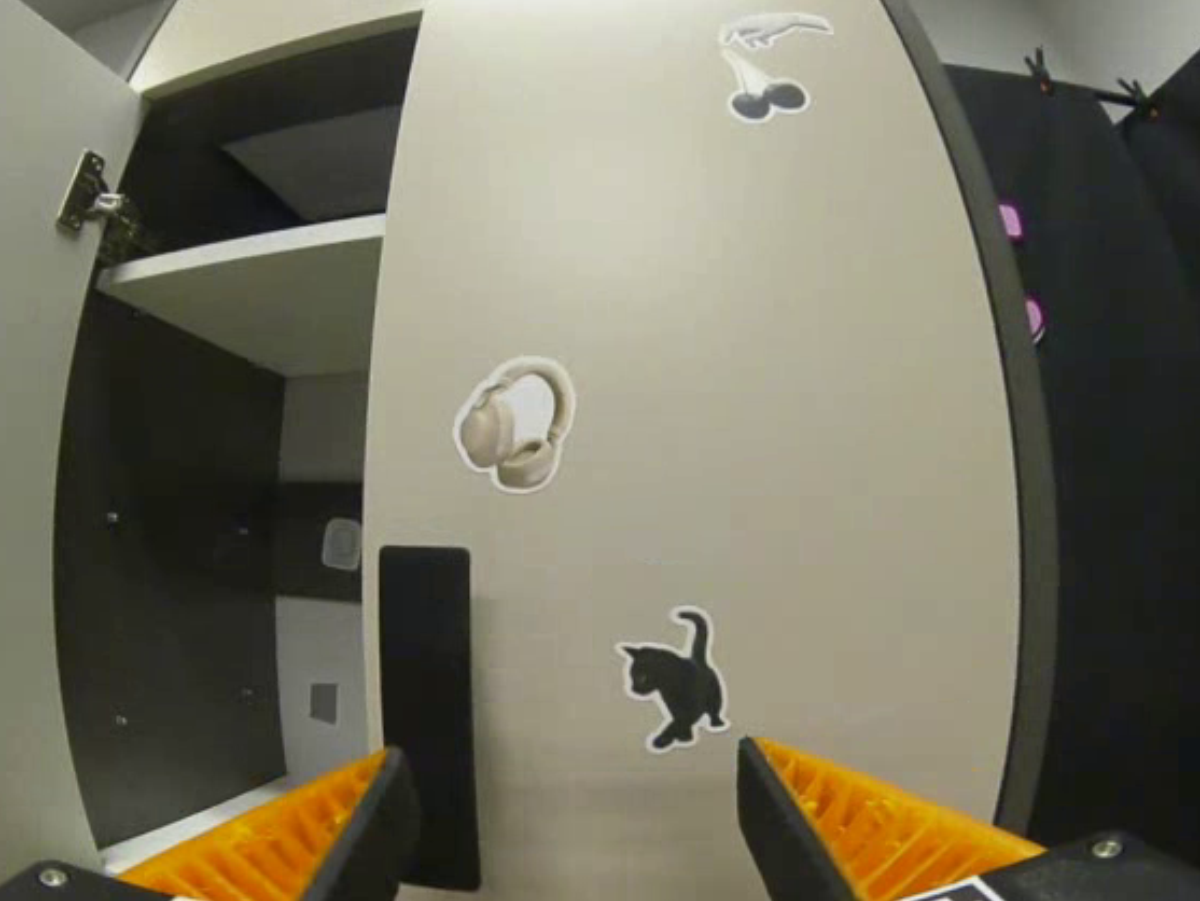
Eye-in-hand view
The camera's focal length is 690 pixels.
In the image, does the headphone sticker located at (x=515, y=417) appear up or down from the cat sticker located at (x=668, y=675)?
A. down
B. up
B.
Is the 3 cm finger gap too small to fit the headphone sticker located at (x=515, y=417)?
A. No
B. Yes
B.
